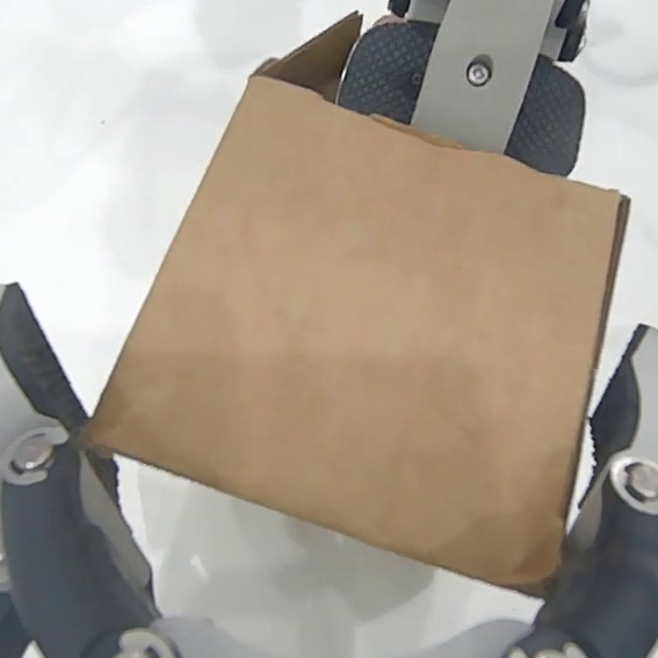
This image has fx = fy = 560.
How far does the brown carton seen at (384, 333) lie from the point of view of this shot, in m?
It's roughly 0.099 m from the lens.

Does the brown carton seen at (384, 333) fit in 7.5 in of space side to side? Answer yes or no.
Yes

